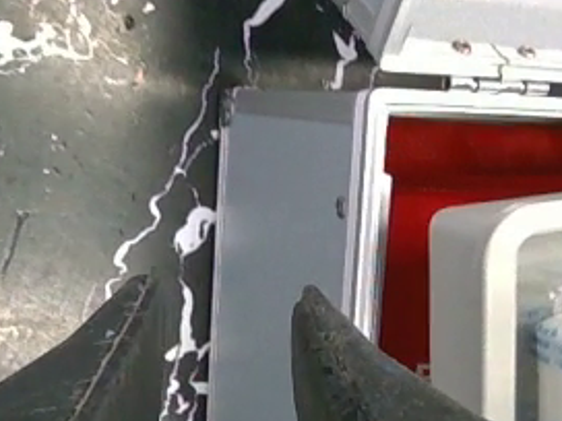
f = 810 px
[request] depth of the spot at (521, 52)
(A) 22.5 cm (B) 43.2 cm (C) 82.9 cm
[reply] A
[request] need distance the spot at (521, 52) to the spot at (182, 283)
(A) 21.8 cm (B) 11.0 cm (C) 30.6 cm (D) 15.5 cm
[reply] D
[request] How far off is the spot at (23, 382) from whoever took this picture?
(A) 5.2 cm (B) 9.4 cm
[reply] B
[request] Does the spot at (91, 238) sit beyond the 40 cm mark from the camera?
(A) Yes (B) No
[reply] B
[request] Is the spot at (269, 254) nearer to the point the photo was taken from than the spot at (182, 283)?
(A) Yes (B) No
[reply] A
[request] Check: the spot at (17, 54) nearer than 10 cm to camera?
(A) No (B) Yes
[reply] A
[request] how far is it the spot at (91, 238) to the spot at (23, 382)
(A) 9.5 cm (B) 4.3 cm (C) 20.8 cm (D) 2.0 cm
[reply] C
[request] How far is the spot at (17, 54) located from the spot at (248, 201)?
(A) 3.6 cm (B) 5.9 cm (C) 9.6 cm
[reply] C
